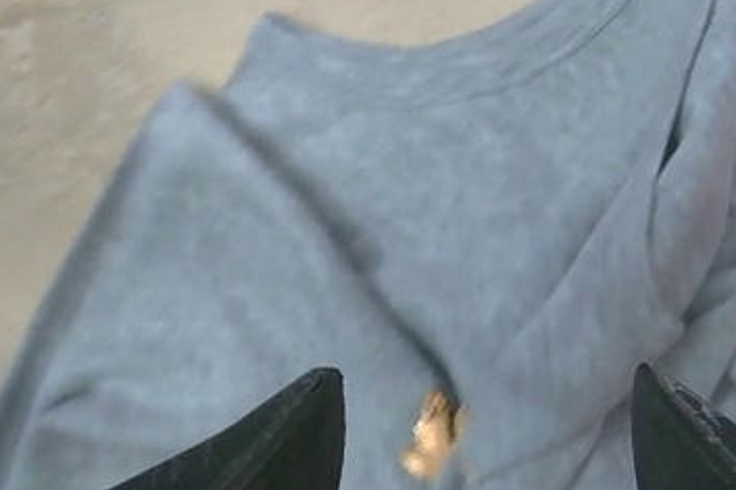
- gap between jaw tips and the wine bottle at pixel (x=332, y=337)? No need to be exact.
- This image doesn't seem to have a wine bottle in it.
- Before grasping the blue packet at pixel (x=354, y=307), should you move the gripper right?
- I don't see a blue packet.
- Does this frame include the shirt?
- yep
